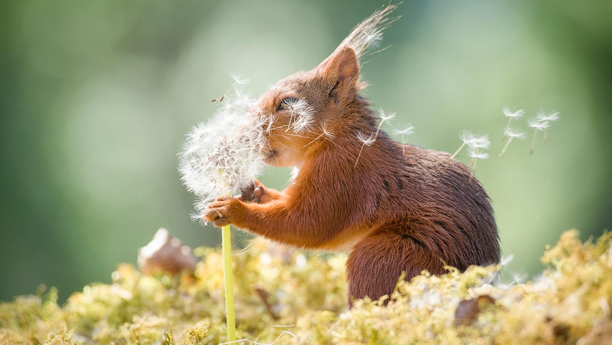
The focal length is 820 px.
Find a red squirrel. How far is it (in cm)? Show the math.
Pixel: (362, 184)
Opposite edges: (259, 103), (484, 264)
Size in pixels = √((484 − 259)² + (264 − 103)²) = 277 px
Actual size ≈ 13.4 cm
Depth = focal length × actual size ÷ size in pixels = 820 × 13.4 ÷ 277 = 39.7 cm
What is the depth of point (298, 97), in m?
0.423
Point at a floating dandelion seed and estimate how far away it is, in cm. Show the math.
Pixel: (374, 135)
Opposite edges: (355, 166), (389, 113)
Size in pixels = √((389 − 355)² + (166 − 113)²) = 63 px
Actual size ≈ 3.2 cm
Depth = focal length × actual size ÷ size in pixels = 820 × 3.2 ÷ 63 = 41.7 cm
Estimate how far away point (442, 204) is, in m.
0.383
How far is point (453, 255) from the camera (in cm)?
37.1
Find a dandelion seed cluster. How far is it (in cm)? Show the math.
Pixel: (222, 151)
Opposite edges: (193, 216), (251, 100)
Size in pixels = √((251 − 193)² + (216 − 100)²) = 130 px
Actual size ≈ 6.4 cm
Depth = focal length × actual size ÷ size in pixels = 820 × 6.4 ÷ 130 = 40.4 cm
